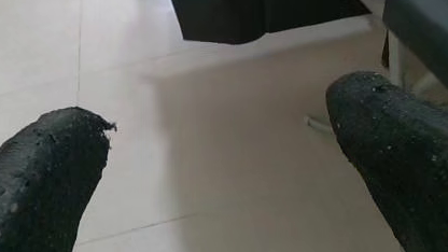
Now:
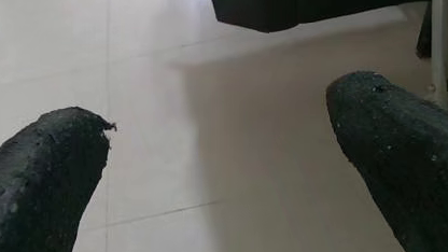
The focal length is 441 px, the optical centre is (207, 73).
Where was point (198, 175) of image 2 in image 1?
[169, 188]
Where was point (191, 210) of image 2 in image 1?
[163, 225]
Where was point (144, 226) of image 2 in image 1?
[115, 242]
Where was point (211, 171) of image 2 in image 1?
[182, 184]
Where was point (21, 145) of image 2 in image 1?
on the gripper
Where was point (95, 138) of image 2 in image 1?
on the gripper
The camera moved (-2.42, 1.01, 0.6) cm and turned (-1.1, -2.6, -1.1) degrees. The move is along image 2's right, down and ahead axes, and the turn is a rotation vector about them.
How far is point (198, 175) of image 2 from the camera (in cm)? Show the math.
In image 1: (169, 188)
Lens distortion: small
With the camera's turn undone = (169, 188) rotated by (1.1, 2.6, 1.1) degrees = (187, 178)
Shift in x = 187 - 198 = -11 px
Pixels from centre = 187 - 207 = -20 px
Depth = (focal length * move right - pixels from centre * move ahead) / shift = (441 * (-2.42) - (-20) * 0.6) / (-11) = (-1067.22 - (-12)) / (-11) = -1055.22 / (-11) = 95.9 cm
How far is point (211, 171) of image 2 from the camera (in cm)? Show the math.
In image 1: (182, 184)
Lens distortion: small
With the camera's turn undone = (182, 184) rotated by (1.1, 2.6, 1.1) degrees = (200, 175)
Shift in x = 200 - 211 = -11 px
Pixels from centre = 200 - 207 = -7 px
Depth = (focal length * move right - pixels from centre * move ahead) / shift = (441 * (-2.42) - (-7) * 0.6) / (-11) = (-1067.22 - (-4.2)) / (-11) = -1063.02 / (-11) = 96.6 cm
